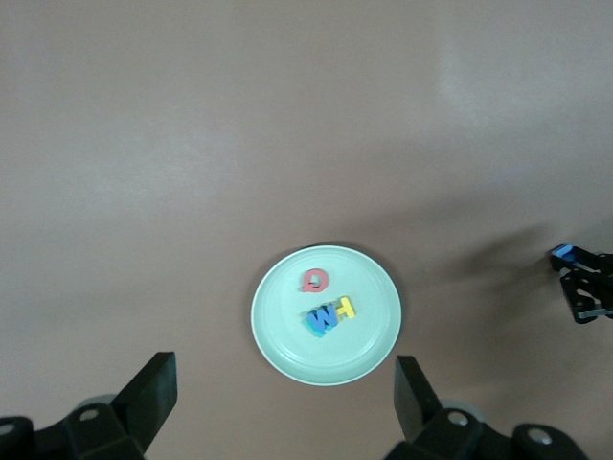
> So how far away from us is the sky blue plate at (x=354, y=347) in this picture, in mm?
525 mm
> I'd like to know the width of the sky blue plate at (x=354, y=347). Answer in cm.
20.0 cm
